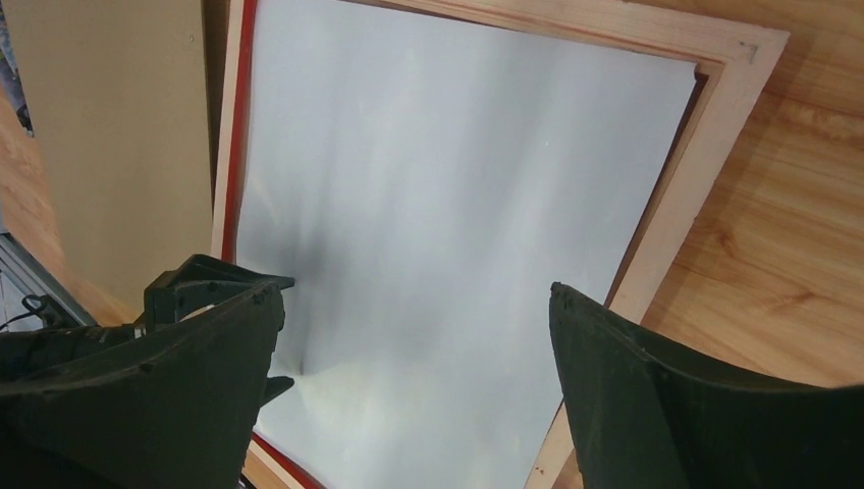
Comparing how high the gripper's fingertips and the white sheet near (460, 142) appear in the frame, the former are lower.
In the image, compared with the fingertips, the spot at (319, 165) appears higher.
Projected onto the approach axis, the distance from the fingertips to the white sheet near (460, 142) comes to 13.4 cm.
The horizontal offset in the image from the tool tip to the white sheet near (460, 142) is 2.5 cm right.
